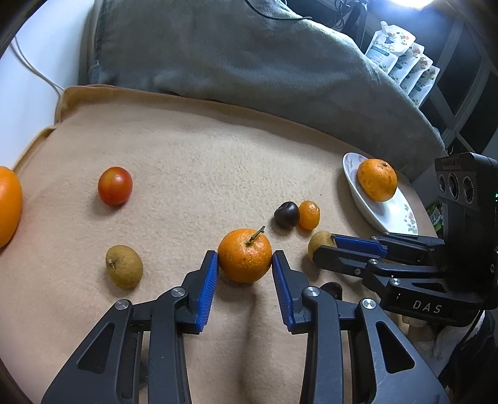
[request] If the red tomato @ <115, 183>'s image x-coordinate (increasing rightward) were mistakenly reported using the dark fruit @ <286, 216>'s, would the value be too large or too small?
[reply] too large
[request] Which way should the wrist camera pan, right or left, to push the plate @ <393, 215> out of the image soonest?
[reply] left
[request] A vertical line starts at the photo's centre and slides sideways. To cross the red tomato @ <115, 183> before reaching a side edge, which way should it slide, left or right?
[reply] left
